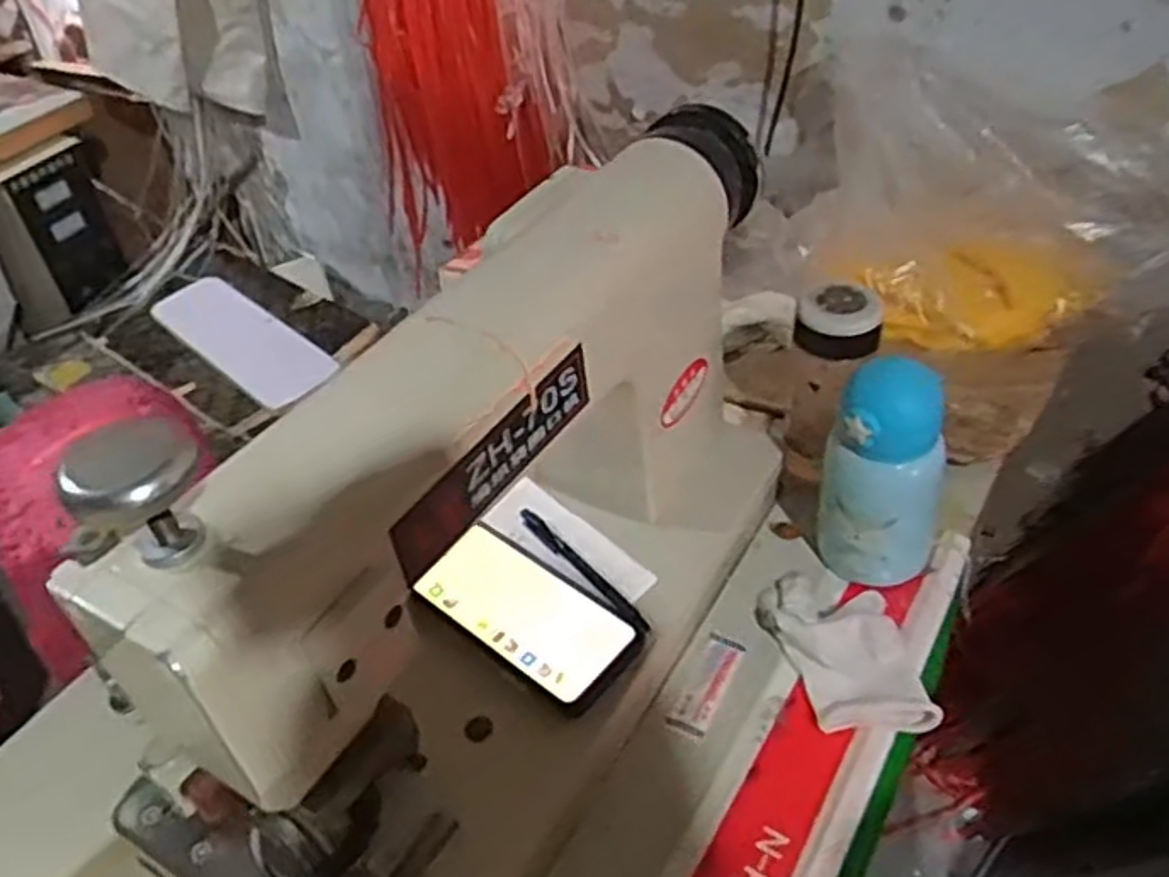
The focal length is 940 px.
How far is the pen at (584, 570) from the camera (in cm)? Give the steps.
Edges: (521, 511), (649, 632)
Physical size parallel to the image plane ≈ 12.7 cm
Apparent size = sqrt((649 - 521)^2 + (632 - 511)^2) = 176 px
Distance = focal length * physical size / apparent size = 940 * 12.7 / 176 = 67.8 cm
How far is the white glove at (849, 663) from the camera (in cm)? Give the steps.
Edges: (798, 572), (890, 730)
Physical size parallel to the image plane ≈ 12.9 cm
Apparent size = sqrt((890 - 798)^2 + (730 - 572)^2) = 183 px
Distance = focal length * physical size / apparent size = 940 * 12.9 / 183 = 66.3 cm
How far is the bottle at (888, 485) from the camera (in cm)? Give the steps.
Edges: (899, 355), (867, 586)
Physical size parallel to the image plane ≈ 16.7 cm
Apparent size = sqrt((899 - 867)^2 + (586 - 355)^2) = 233 px
Distance = focal length * physical size / apparent size = 940 * 16.7 / 233 = 67.4 cm
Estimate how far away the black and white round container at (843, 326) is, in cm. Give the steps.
Edges: (794, 322), (882, 322)
Physical size parallel to the image plane ≈ 6.6 cm
Apparent size = 882 - 794 = 88 px
Distance = focal length * physical size / apparent size = 940 * 6.6 / 88 = 70.5 cm
